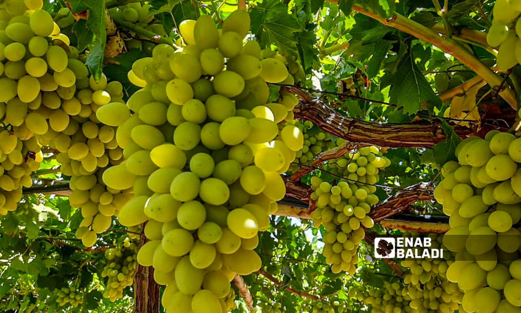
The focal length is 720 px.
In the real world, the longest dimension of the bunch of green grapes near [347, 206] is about 0.27 metres.
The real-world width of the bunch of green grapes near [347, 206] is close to 0.13 metres.
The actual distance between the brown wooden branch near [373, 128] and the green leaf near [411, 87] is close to 0.15 metres.
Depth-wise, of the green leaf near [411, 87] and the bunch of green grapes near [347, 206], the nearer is the green leaf.
